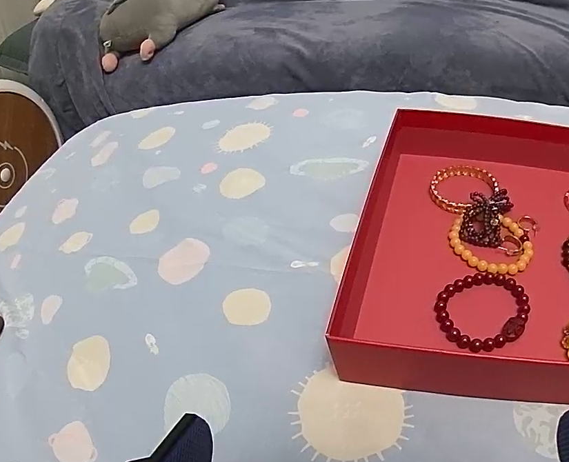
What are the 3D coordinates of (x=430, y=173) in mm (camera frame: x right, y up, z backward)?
(126, 53, -358)

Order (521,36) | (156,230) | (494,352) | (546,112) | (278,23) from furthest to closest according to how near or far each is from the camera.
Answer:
1. (278,23)
2. (521,36)
3. (546,112)
4. (156,230)
5. (494,352)

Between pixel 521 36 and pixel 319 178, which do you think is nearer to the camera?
pixel 319 178

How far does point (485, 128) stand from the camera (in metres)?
0.338

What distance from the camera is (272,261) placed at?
1.050 feet

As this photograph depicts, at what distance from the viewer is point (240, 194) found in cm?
39.3

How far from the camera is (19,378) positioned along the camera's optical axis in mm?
291

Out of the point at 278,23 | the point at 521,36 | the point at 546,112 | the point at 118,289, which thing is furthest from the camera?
the point at 278,23

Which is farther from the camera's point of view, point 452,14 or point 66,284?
point 452,14

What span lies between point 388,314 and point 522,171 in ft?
0.654

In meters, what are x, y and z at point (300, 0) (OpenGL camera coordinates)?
(0.012, 0.730, -1.207)

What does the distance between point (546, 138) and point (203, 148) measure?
360 mm

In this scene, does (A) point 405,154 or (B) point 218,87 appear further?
(B) point 218,87

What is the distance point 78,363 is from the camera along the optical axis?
0.288m

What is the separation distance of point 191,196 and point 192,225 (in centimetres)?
4.8

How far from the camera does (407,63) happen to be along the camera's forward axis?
826 millimetres

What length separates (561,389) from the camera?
0.175 meters

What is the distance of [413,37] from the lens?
82.5cm

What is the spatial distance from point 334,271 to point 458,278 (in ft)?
0.287

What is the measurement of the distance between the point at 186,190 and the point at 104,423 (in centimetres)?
24.0

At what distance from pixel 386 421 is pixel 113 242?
30.0 cm

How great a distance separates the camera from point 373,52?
845 mm

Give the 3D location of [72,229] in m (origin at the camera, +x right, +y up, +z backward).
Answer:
(-0.236, 0.009, -0.428)
